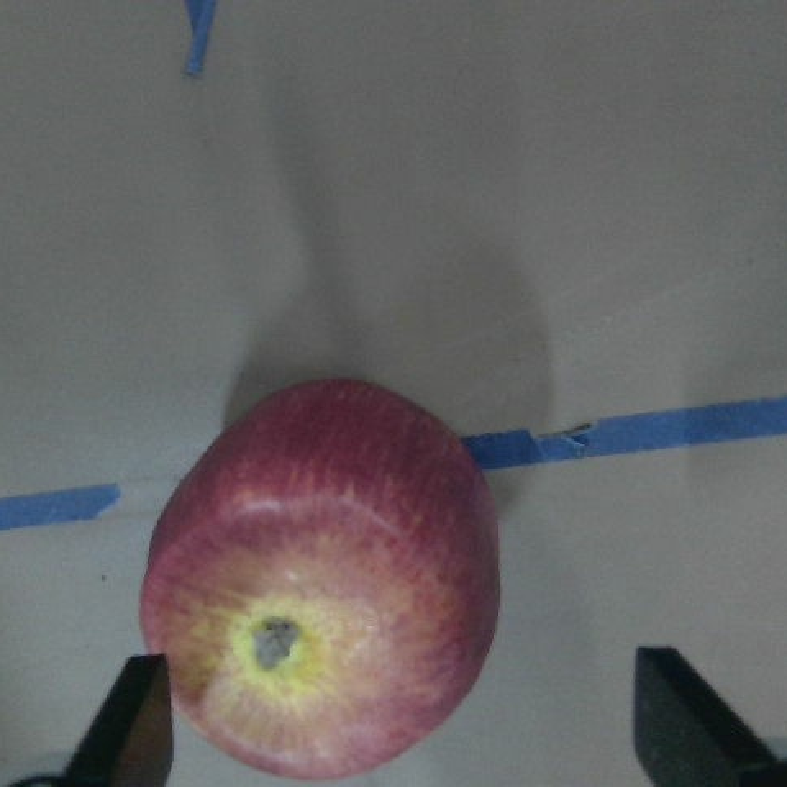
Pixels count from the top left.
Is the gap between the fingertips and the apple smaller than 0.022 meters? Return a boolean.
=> False
